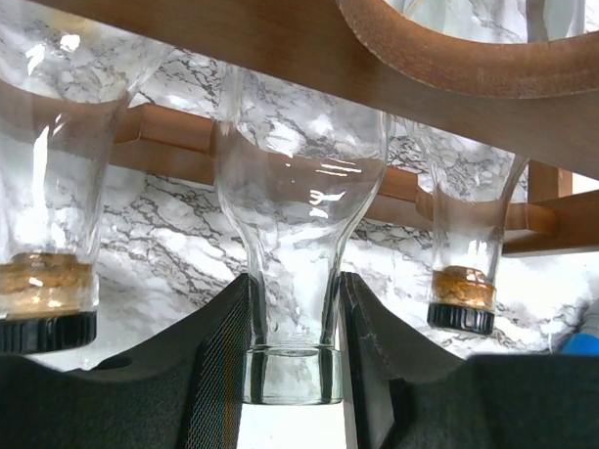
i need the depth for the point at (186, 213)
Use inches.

7.8 in

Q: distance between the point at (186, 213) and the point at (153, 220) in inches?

0.6 in

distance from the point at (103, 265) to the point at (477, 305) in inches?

6.4 in

